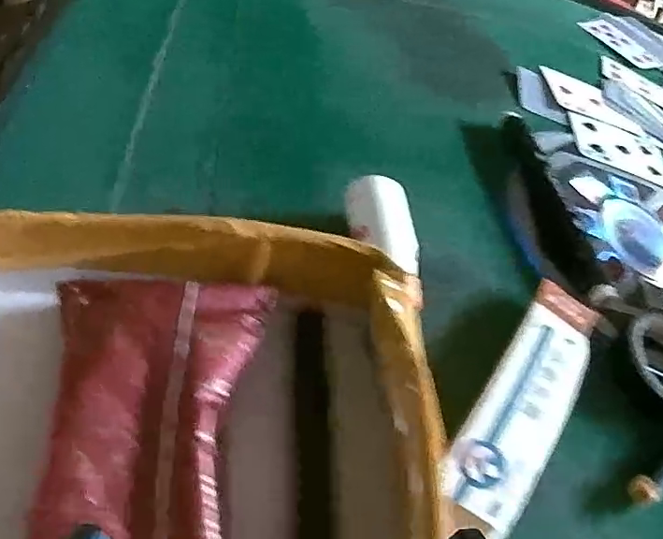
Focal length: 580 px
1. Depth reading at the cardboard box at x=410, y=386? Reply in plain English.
7.5 inches or so.
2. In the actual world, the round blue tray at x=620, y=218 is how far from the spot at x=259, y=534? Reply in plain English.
Around 11.5 inches.
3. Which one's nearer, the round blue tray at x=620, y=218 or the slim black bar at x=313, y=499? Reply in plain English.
I'd say the slim black bar.
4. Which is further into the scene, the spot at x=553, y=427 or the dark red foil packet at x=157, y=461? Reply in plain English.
The spot at x=553, y=427, it's more distant.
